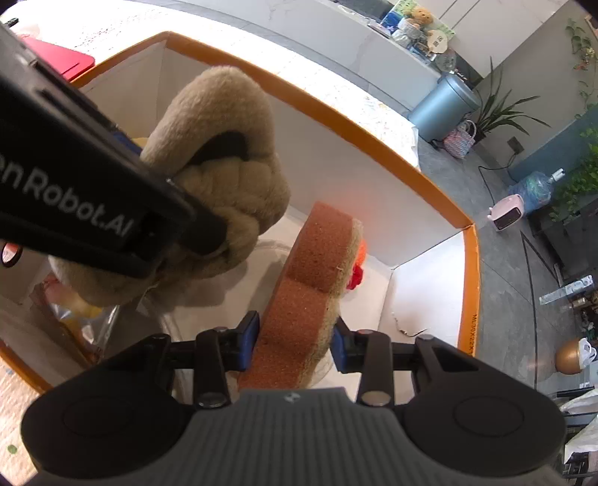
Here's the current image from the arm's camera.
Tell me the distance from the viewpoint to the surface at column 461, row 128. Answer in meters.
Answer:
around 1.344 m
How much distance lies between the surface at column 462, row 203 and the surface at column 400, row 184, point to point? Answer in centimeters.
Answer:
around 139.5 cm
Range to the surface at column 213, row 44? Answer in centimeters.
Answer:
around 34.3 cm
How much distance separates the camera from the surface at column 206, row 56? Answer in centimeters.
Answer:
around 15.6 cm
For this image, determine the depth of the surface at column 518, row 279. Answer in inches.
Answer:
around 53.6 in
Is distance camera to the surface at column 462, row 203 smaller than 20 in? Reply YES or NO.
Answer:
NO
